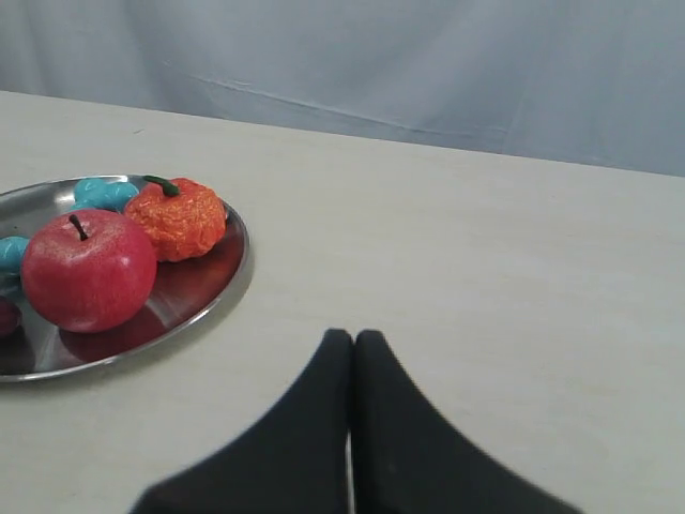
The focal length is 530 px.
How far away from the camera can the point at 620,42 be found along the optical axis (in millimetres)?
881

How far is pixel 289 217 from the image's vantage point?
51.6cm

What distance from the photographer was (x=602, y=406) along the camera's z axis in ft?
1.122

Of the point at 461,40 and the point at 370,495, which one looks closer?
the point at 370,495

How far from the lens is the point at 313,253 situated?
468 millimetres

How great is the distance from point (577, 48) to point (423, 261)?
2.105 ft

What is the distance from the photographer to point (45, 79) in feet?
3.525

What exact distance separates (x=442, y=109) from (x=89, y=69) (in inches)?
27.41

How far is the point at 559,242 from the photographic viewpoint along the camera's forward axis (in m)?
0.501

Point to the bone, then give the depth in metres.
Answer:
(105, 194), 0.479 metres

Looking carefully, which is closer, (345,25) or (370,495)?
(370,495)

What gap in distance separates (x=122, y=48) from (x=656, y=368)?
1016mm

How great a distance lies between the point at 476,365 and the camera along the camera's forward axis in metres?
0.365

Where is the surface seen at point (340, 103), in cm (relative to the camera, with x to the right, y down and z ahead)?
(-0.1, -25.9, 102.6)

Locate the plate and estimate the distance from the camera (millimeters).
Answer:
(219,285), 410 millimeters

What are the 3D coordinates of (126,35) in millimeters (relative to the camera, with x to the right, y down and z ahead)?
(-405, -379, 1006)

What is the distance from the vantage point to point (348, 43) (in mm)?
964

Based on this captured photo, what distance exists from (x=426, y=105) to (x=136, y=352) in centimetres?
79.5

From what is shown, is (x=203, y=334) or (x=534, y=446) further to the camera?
(x=203, y=334)
